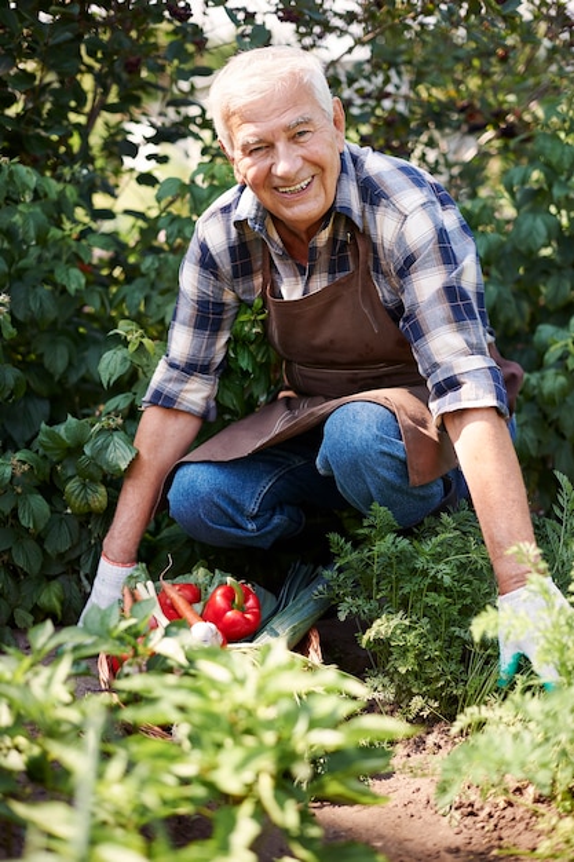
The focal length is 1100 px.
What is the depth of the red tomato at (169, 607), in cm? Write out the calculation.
Edge pixels: (157, 599), (200, 599)
True span ≈ 9.8 cm
Span in pixels = 200 − 157 = 43 px
Depth = focal length × true span / span in pixels = 1100 × 9.8 / 43 = 250.7 cm
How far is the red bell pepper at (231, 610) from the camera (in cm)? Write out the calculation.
Edge pixels: (211, 591), (255, 635)
True span ≈ 13.7 cm
Span in pixels = √((255 − 211)² + (635 − 591)²) = 62 px
Depth = focal length × true span / span in pixels = 1100 × 13.7 / 62 = 243.1 cm
